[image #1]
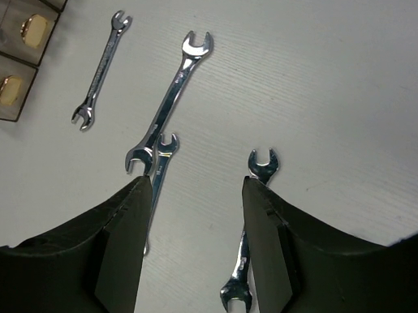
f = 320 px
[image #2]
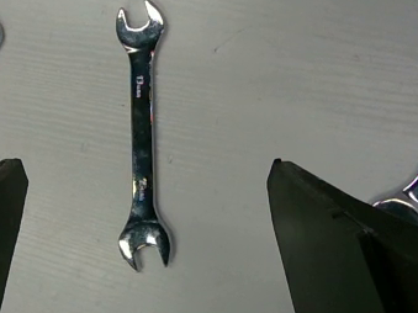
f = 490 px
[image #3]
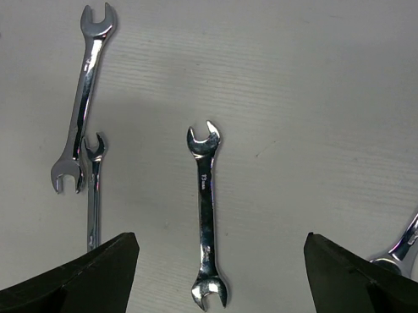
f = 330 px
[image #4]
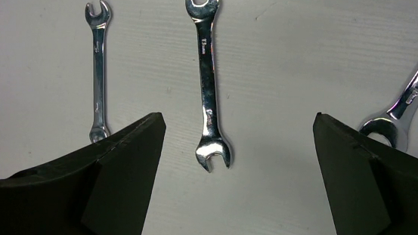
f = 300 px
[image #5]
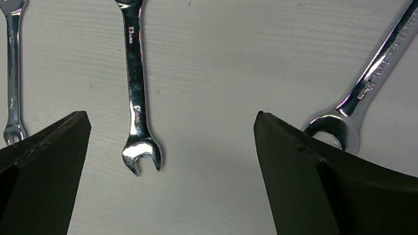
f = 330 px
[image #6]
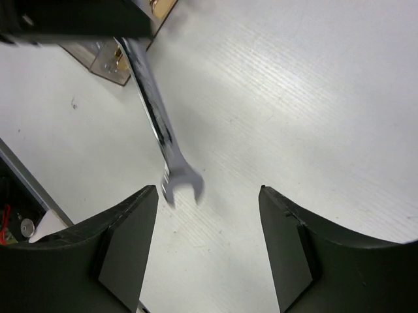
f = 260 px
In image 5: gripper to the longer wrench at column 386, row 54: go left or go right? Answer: Right.
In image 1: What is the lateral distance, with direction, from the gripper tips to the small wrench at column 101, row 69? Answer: Left by 11.3 centimeters.
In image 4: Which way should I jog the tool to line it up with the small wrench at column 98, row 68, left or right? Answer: Left.
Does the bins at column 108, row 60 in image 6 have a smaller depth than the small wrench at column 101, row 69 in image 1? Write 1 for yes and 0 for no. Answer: 1
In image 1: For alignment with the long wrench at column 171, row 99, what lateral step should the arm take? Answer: Left by 2.6 centimeters.
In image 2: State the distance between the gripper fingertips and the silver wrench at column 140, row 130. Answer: Approx. 13.5 centimeters.
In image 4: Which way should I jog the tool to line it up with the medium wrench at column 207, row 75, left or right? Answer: Left.
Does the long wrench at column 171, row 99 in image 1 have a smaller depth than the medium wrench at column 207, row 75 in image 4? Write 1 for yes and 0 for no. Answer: 0
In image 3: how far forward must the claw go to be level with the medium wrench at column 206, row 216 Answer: Approx. 8.6 centimeters.
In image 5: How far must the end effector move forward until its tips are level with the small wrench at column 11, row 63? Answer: Approx. 9.9 centimeters.
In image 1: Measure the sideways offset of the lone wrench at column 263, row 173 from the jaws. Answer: Right by 6.4 centimeters.
